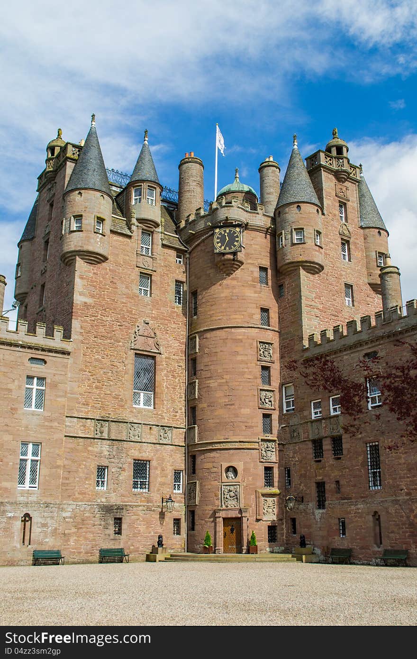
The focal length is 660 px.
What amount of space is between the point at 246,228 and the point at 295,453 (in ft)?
42.8

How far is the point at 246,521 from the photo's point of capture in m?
33.2

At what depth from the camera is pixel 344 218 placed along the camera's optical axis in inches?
1607

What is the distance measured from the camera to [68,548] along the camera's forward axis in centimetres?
3036

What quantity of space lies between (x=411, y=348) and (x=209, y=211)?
15.8 m

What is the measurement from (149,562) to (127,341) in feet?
37.1

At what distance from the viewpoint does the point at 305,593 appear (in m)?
16.3

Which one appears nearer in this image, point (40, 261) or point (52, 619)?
point (52, 619)

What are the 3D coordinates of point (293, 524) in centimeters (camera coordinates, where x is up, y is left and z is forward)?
(-997, -434, 3369)

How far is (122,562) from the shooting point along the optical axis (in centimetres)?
3145

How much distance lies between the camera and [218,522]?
33469mm

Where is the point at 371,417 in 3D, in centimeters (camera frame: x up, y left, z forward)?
(-402, -744, 3003)

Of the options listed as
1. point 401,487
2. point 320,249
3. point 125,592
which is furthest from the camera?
point 320,249

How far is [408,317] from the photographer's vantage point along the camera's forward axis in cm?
2894

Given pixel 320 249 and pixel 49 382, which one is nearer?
pixel 49 382

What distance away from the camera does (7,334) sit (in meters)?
30.8

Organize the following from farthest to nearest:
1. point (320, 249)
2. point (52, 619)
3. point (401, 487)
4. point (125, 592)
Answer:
point (320, 249) > point (401, 487) > point (125, 592) > point (52, 619)

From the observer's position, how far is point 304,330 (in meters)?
35.6

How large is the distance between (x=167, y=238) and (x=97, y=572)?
21.0 m

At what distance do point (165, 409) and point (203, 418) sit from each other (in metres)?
2.16

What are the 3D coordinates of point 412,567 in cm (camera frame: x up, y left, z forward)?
(-957, -820, 2641)

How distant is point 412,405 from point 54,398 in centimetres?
1646

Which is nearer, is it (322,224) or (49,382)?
(49,382)
